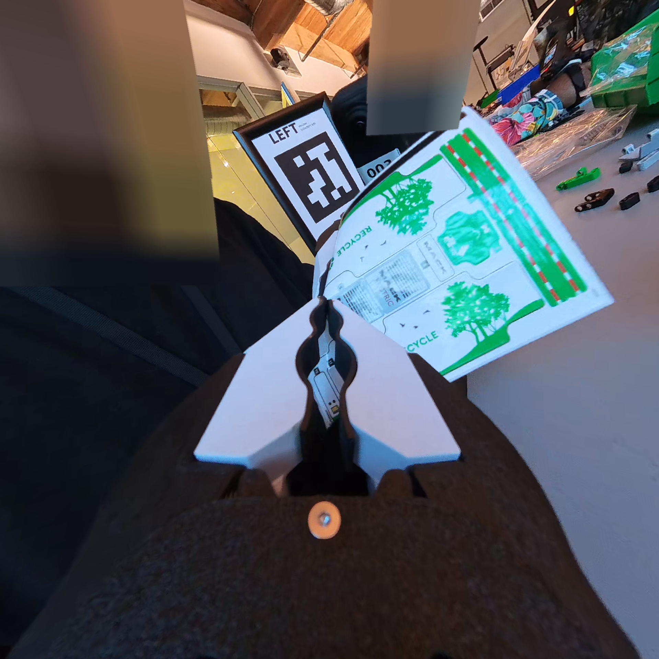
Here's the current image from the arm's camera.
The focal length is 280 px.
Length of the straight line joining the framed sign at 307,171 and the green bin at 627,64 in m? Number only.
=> 0.494
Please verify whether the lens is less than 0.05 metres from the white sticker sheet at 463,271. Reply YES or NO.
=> NO
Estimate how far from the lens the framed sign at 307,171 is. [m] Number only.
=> 0.590
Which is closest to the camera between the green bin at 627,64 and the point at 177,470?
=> point at 177,470
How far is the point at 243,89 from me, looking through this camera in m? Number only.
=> 2.766
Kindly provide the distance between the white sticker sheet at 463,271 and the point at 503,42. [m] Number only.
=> 7.407
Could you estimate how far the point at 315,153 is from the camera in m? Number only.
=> 0.601
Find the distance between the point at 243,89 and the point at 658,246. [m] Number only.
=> 3.648
